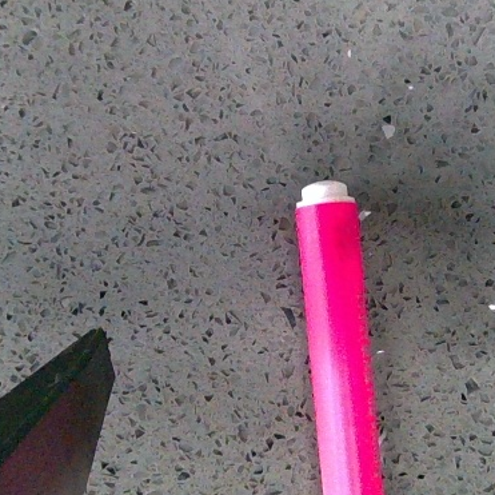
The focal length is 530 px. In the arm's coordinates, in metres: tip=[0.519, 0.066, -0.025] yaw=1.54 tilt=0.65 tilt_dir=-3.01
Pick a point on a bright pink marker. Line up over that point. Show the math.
Bright pink marker: pixel (339, 368)
Where the gripper would land: (321, 334)
Error right in the image ~ 0.004 m
Error up in the image ~ -0.008 m
Image right, in the arm's axes = (cos(yaw), sin(yaw)) = (cos(1.54), sin(1.54)) = (0.031, 1.000)
Image up, in the arm's axes = (-sin(yaw), cos(yaw)) = (-1.000, 0.031)
Move = error right * image right + error up * image up = 0.004 * (0.031, 1.000) + (-0.008) * (-1.000, 0.031) = (0.008, 0.004) m
New position = tip + move = (0.519, 0.066) + (0.008, 0.004) = (0.527, 0.070) m
Distance to move = sqrt(0.008**2 + 0.004**2) = 0.009 m
Lined up already (within 0.02 m)? 0.009 < 0.02, so yes
